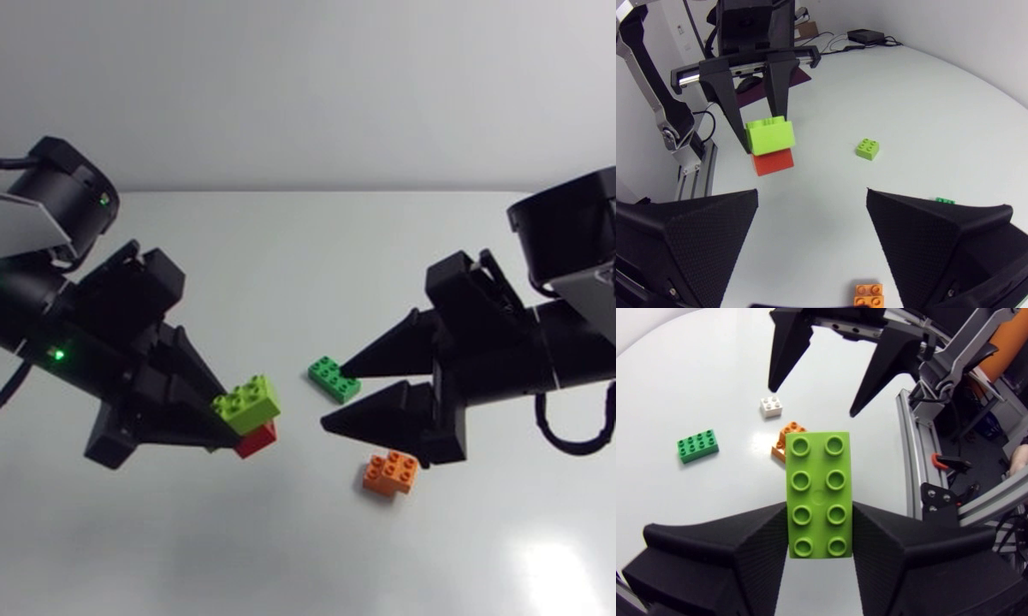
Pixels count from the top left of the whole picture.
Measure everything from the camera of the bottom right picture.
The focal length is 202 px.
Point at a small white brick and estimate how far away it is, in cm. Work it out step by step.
Pixel: (771, 406)
Endpoints: (760, 409), (781, 404)
Apparent span = √((781 - 760)² + (409 - 404)²) = 22 px
True span ≈ 3.7 cm
Depth = focal length × true span / apparent span = 202 × 3.7 / 22 = 34.0 cm
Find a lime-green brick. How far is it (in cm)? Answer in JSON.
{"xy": [819, 493], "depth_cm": 9.6}
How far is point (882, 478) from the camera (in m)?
0.338
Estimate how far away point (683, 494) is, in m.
0.233
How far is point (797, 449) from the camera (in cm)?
10.1
